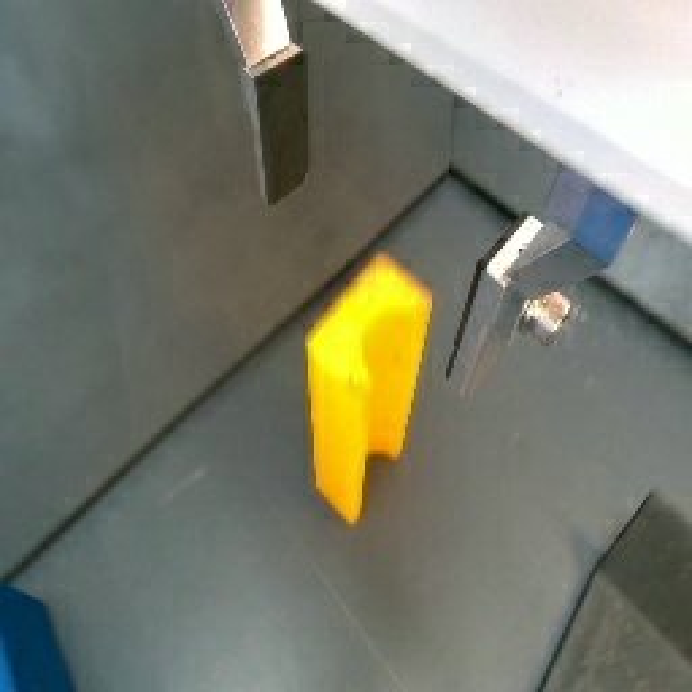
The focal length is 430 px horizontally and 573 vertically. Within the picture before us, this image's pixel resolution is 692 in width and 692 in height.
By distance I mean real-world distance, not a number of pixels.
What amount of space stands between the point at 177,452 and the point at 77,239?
103mm

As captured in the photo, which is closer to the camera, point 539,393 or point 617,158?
point 617,158

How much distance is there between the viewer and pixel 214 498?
0.778 feet

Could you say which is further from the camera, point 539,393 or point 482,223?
point 482,223

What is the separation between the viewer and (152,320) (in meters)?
0.240

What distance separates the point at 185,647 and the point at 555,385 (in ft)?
0.799

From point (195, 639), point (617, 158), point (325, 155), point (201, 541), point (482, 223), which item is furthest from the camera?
point (482, 223)

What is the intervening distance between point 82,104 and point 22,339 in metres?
0.096

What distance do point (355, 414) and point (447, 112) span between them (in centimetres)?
27.0

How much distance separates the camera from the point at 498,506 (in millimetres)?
236

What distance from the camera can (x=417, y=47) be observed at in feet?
0.257

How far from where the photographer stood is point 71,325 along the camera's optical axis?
0.720ft

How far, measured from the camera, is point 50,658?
0.188m

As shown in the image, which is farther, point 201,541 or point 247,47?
point 201,541

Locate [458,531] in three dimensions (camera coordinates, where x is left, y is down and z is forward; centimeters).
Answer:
(-6.6, 7.5, 23.0)

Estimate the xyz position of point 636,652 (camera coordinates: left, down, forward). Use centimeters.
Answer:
(-14.1, 10.8, 19.9)

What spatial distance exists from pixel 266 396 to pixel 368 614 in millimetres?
114

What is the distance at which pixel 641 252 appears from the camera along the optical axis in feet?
0.948

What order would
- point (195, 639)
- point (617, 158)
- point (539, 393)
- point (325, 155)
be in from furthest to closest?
point (325, 155), point (539, 393), point (195, 639), point (617, 158)

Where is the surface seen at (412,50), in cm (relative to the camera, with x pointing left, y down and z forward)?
(-1.4, -4.2, 7.9)

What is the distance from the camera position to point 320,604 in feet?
0.699

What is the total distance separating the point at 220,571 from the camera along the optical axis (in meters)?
0.220

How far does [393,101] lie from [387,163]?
0.036 meters
